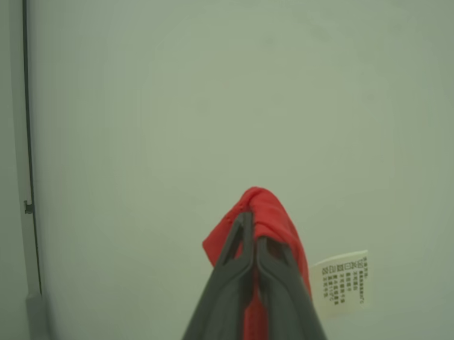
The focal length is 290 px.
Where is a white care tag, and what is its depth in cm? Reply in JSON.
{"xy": [341, 275], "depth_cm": 47.7}
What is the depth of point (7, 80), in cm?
69.3
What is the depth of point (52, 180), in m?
0.747
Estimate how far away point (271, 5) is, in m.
0.449
